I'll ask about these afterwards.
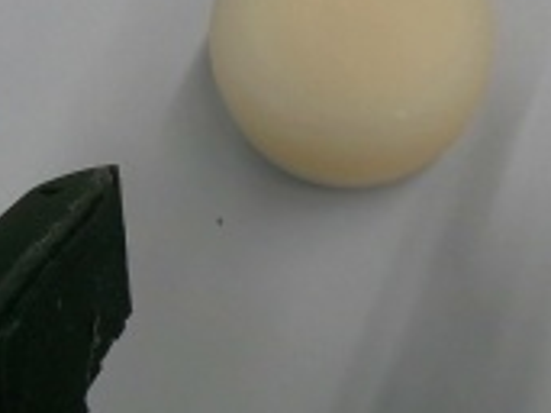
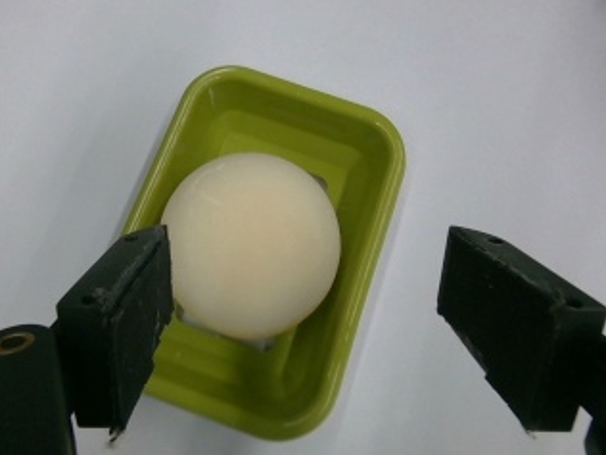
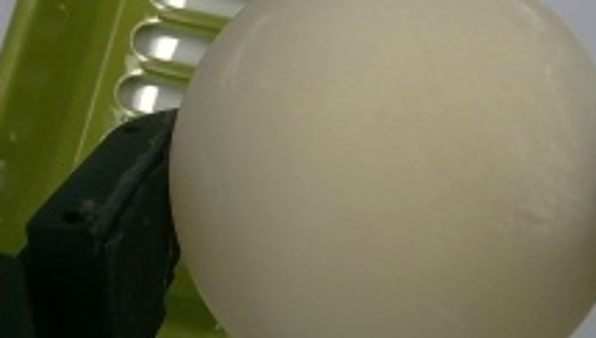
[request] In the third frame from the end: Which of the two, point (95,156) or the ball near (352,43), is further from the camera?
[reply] point (95,156)
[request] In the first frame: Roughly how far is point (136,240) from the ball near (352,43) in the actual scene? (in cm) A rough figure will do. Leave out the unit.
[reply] 7
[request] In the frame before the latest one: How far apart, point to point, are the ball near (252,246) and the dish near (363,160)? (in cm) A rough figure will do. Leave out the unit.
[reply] 7
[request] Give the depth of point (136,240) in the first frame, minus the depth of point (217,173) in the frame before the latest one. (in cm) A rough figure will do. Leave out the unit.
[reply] 4
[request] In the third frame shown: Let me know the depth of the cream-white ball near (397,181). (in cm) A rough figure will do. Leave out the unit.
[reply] 8
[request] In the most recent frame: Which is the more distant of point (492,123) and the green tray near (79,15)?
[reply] green tray near (79,15)
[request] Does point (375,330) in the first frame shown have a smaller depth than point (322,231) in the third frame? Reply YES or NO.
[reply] NO
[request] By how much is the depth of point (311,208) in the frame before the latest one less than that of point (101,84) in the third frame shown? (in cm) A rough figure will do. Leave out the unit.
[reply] 4
